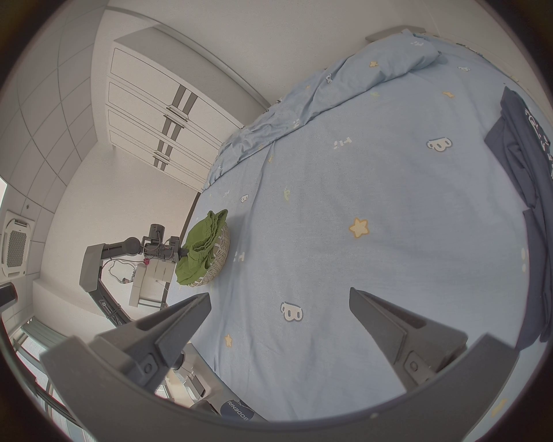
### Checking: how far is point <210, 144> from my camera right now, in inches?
53.9 inches

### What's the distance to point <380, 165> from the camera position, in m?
0.252 metres

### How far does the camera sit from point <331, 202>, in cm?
30.2 centimetres

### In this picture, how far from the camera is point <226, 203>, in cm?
70.3 centimetres

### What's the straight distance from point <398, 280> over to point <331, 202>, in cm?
19.2 centimetres

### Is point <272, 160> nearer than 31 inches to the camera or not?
yes

